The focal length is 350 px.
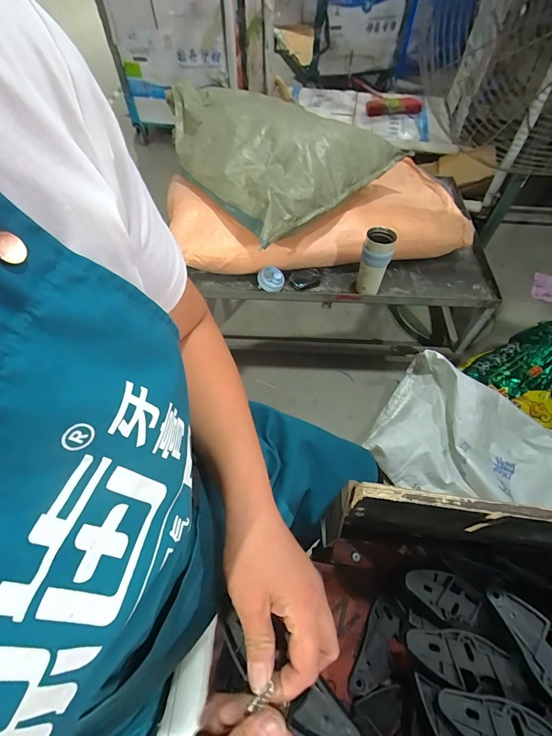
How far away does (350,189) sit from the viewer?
3.369 ft

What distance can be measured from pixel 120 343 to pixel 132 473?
0.068 m

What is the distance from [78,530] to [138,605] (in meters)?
0.055

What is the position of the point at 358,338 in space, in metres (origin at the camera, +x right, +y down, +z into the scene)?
(0.347, -0.122, 1.486)

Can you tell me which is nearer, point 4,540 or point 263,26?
point 4,540

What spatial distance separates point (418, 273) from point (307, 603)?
3.724ft

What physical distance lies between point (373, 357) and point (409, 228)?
0.491m

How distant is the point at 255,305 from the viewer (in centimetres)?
158.9

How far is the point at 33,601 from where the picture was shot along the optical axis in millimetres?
152

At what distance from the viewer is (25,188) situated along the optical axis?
14.4cm

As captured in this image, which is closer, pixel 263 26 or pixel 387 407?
pixel 387 407

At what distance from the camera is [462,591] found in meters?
0.347

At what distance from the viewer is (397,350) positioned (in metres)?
1.302

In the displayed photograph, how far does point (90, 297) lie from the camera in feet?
0.529

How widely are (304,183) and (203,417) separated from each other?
872mm

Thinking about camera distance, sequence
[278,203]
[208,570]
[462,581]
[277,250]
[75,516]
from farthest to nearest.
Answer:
[277,250] > [278,203] > [462,581] > [208,570] > [75,516]

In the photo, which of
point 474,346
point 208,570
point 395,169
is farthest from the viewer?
point 474,346

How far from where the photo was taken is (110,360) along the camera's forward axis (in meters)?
0.171

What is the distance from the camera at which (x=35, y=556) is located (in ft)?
0.507

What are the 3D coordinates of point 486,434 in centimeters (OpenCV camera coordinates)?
(71.4, 22.5, 119.4)

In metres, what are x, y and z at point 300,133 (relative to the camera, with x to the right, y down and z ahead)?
(0.067, -0.642, 0.966)

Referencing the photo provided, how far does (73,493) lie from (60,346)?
0.227 ft

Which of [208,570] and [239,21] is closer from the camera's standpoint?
[208,570]
